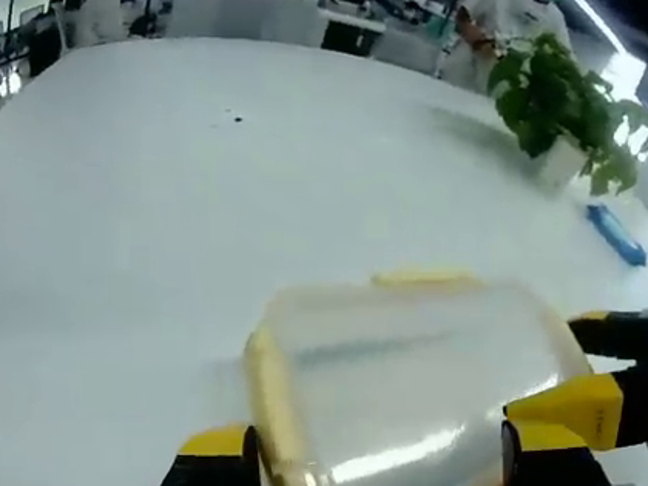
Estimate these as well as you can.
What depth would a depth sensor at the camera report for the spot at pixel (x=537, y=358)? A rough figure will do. 161 mm
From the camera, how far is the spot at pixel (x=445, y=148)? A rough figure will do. 500 mm
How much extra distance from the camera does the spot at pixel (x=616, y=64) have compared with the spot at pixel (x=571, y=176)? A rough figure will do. 2704 mm
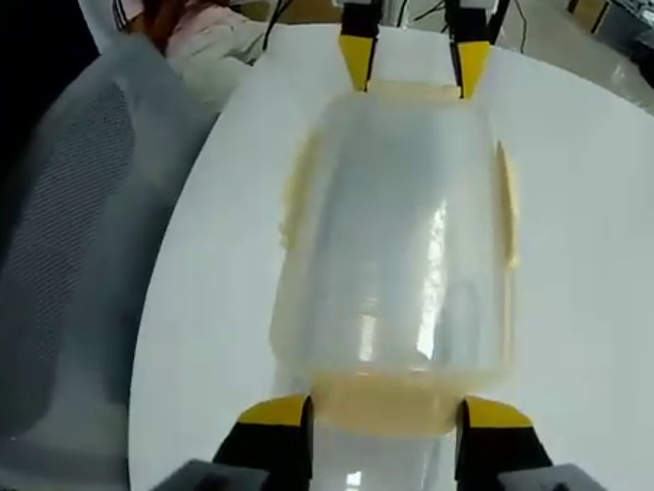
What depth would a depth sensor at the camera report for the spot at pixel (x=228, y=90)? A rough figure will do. 718 mm
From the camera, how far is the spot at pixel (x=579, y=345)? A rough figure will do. 188 mm
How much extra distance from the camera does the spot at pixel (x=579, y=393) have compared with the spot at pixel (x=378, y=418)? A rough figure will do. 56 mm
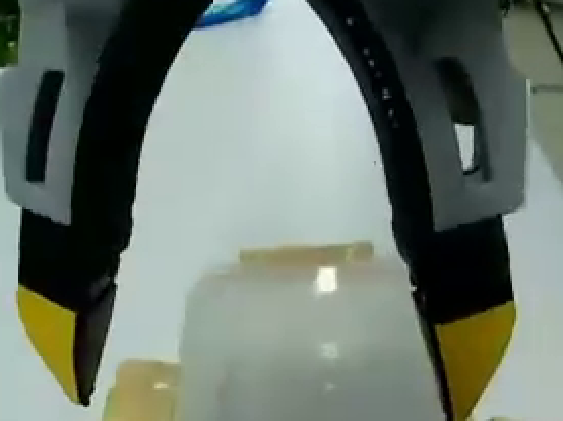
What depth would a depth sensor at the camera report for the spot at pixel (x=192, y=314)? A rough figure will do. 265 mm
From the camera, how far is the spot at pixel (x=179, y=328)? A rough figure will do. 258 mm
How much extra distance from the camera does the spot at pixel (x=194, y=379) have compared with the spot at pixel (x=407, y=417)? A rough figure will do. 32 mm
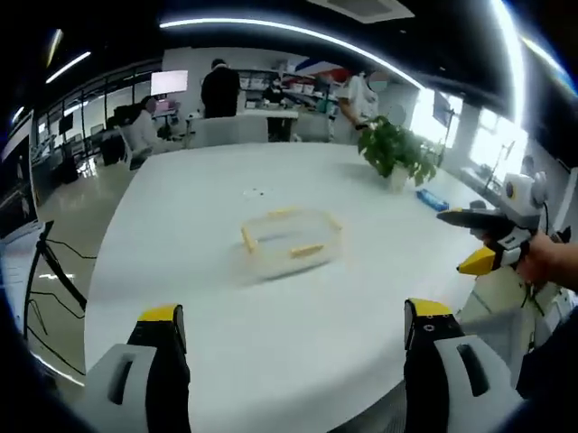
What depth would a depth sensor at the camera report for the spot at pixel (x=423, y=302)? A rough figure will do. 95 mm
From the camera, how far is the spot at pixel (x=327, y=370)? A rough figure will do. 209 mm
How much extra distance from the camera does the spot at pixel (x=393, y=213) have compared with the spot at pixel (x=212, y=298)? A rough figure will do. 308 mm
